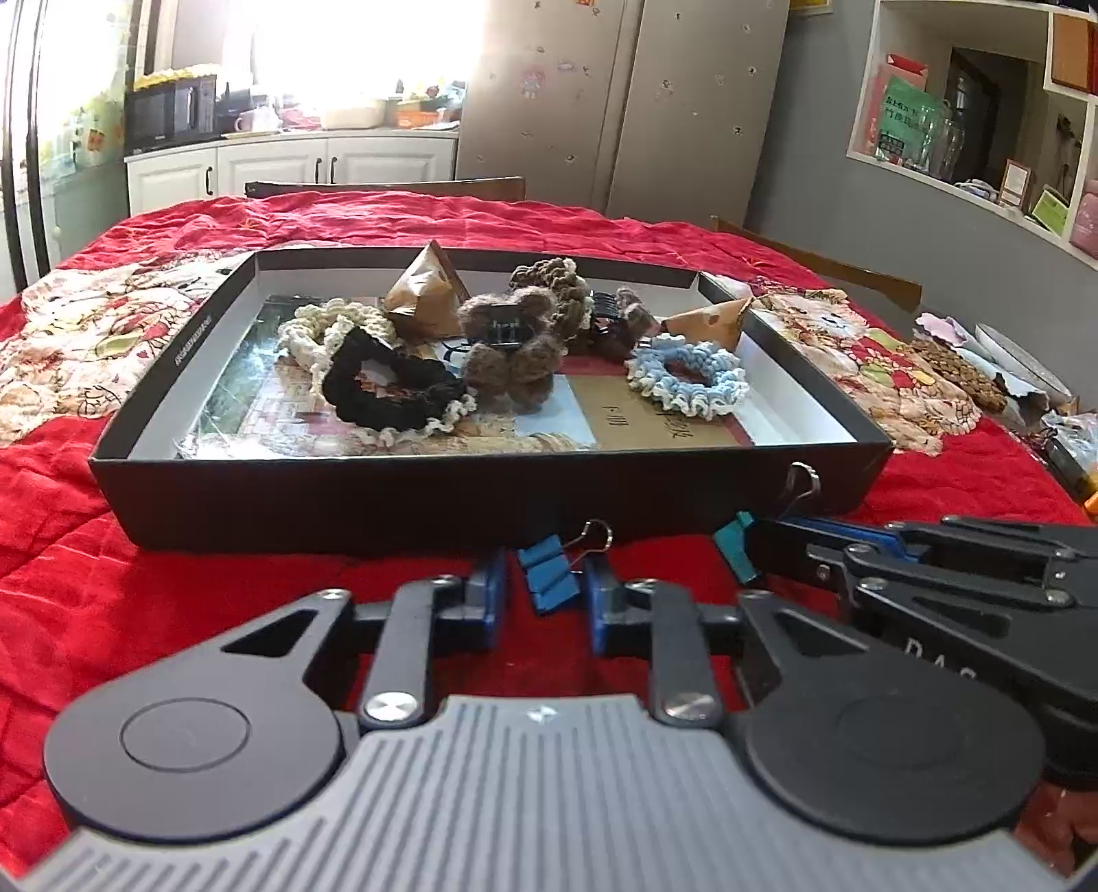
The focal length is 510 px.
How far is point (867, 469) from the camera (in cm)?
19.6
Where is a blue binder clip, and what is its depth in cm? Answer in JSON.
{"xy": [550, 580], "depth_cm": 15.6}
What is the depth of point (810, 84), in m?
1.113
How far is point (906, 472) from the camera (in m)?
0.249
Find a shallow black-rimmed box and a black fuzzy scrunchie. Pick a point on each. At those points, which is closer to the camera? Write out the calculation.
Shallow black-rimmed box: pixel (375, 503), depth ≈ 14.7 cm
Black fuzzy scrunchie: pixel (436, 388), depth ≈ 20.8 cm
Compare the depths: 14.7 < 20.8
Answer: shallow black-rimmed box
